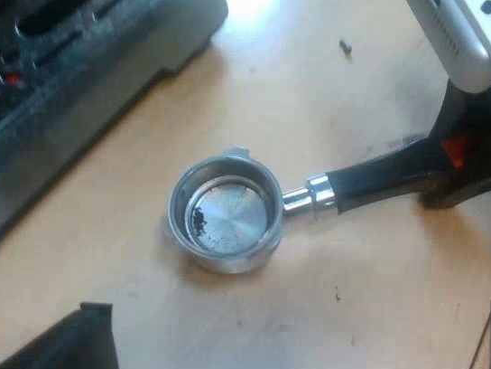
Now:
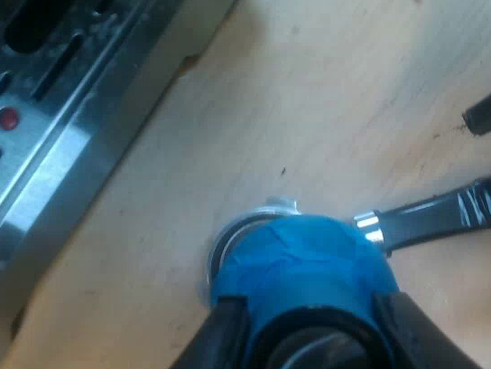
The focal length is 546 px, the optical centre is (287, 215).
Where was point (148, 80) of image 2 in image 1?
[130, 74]
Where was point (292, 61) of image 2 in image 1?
[250, 91]
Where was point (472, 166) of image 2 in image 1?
hidden
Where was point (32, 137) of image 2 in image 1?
[30, 91]
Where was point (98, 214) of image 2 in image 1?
[72, 187]
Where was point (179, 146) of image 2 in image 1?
[150, 142]
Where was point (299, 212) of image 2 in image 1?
hidden
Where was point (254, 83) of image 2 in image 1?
[218, 103]
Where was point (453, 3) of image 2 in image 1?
[378, 63]
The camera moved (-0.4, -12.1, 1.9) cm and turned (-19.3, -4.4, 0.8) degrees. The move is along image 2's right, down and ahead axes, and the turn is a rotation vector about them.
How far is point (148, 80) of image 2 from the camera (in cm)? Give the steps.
In image 1: (130, 74)
Lens distortion: small
Without the rotation = (130, 74) rotated by (19.3, 4.4, -0.8) degrees = (150, -142)
Parallax in y = -142 - 80 = -222 px
Pixels from centre = -142 - 215 = -357 px
Depth = (focal length * move down - pixels from centre * move ahead) / parallax = (546 * (-12.1) - (-357) * 1.9) / (-222) = (-6606.6 - (-678.3)) / (-222) = -5928.3 / (-222) = 26.7 cm
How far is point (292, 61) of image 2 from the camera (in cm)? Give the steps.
In image 1: (250, 91)
Lens distortion: small
Without the rotation = (250, 91) rotated by (19.3, 4.4, -0.8) degrees = (287, -127)
Parallax in y = -127 - 61 = -188 px
Pixels from centre = -127 - 215 = -342 px
Depth = (focal length * move down - pixels from centre * move ahead) / parallax = (546 * (-12.1) - (-342) * 1.9) / (-188) = (-6606.6 - (-649.8)) / (-188) = -5956.8 / (-188) = 31.7 cm
